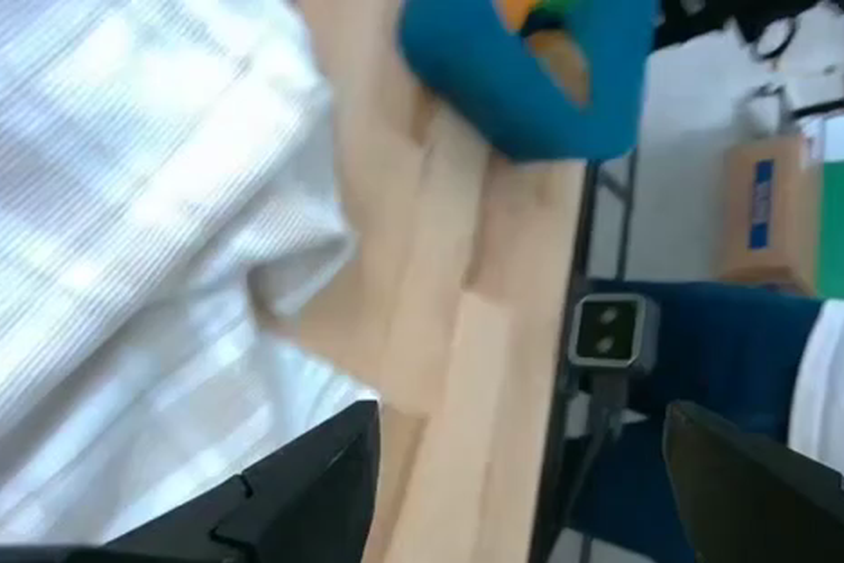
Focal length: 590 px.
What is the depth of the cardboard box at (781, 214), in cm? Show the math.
True size ≈ 47.3 cm
Edges: (725, 211), (817, 216)
Size in the image = √((817 - 725)² + (216 - 211)²) = 92 px
Depth = focal length · true size / size in the image = 590 · 47.3 / 92 = 303.3 cm
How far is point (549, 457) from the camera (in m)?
0.370
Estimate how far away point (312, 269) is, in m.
0.222
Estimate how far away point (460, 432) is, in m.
0.311
